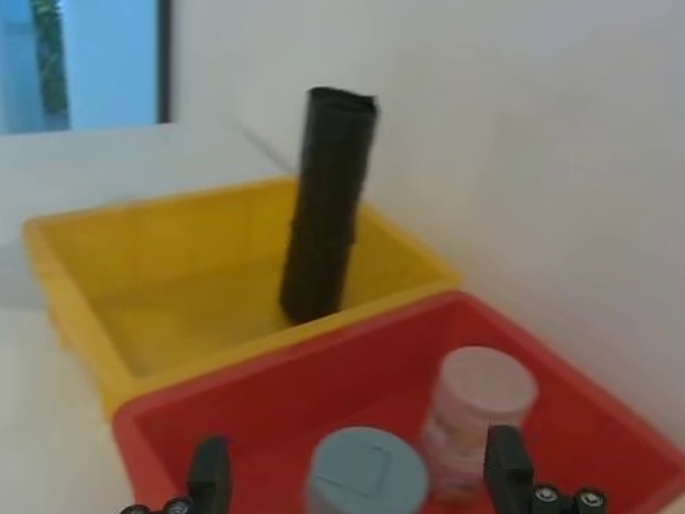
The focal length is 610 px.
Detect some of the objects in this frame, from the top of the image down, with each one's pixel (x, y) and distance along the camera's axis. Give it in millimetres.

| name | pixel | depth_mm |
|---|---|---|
| black cylinder | [339, 125] | 346 |
| yellow plastic bin | [151, 295] | 443 |
| bottle with pink lid | [477, 388] | 302 |

